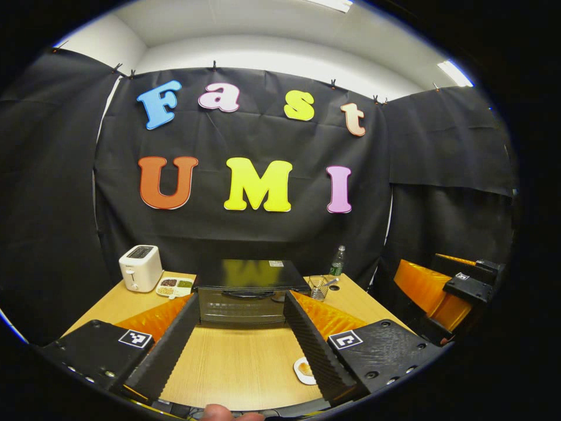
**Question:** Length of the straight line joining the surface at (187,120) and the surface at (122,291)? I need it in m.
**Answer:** 0.96 meters

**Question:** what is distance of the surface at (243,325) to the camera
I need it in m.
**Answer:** Approximately 0.46 meters.

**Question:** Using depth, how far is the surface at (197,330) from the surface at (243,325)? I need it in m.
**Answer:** That's roughly 0.14 meters.

